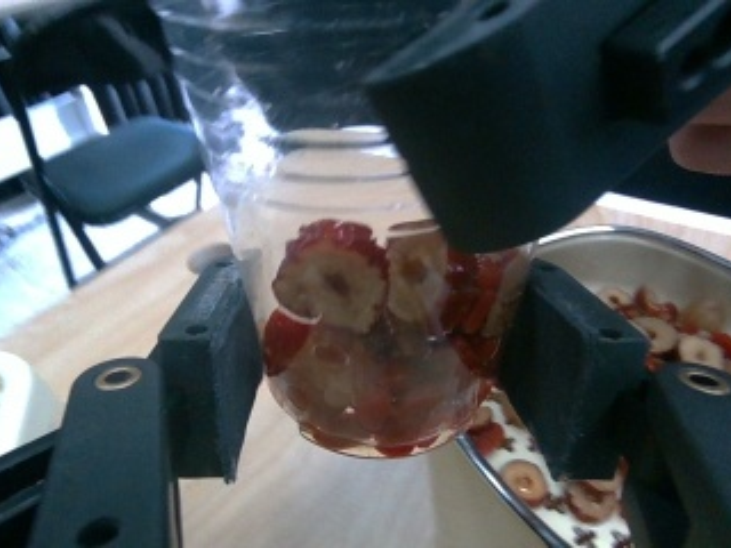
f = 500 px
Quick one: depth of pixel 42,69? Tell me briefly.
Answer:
The depth of pixel 42,69 is 76.0 cm.
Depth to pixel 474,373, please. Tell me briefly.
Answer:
Looking through the camera, pixel 474,373 is about 8.8 cm away.
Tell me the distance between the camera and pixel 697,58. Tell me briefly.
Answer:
Measured from the camera, pixel 697,58 is 5.6 cm away.
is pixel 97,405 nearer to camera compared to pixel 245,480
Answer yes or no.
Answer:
Yes.
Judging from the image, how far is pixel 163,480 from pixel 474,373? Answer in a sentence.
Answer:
The actual distance between pixel 163,480 and pixel 474,373 is close to 5.5 cm.
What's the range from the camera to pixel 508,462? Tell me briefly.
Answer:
The picture puts pixel 508,462 at a depth of 17.5 cm.
